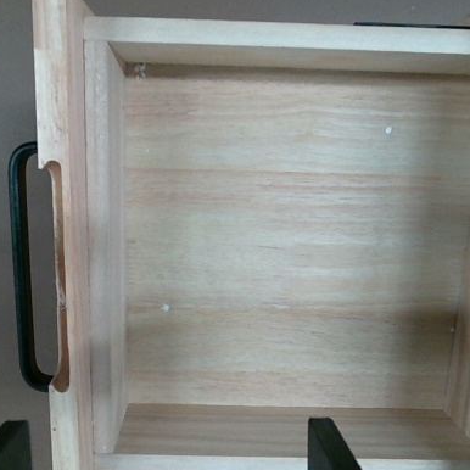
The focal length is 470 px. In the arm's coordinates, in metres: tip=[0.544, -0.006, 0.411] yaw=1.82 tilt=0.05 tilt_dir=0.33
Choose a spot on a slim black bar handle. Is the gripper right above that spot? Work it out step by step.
Slim black bar handle: at (23, 284)
Going straight down, the gripper lands at: (182, 264)
Offset right in the image ≈ -0.103 m
Offset up in the image ≈ 0.000 m
Image right, in the arm's axes = (cos(yaw), sin(yaw)) = (cos(1.82), sin(1.82)) = (-0.247, 0.969)
Image up, in the arm's axes = (-sin(yaw), cos(yaw)) = (-0.969, -0.247)
Move = offset right × image right + offset up × image up = -0.103 × (-0.247, 0.969) + 0.000 × (-0.969, -0.247) = (0.025, -0.100) m
Goal = tip + move = (0.544, -0.006) + (0.025, -0.100) = (0.569, -0.106) m
Length of the move = √(0.025² + (-0.100)²) = 0.103 m
Lined up (within 0.02 m)? 0.103 ≥ 0.02, so no
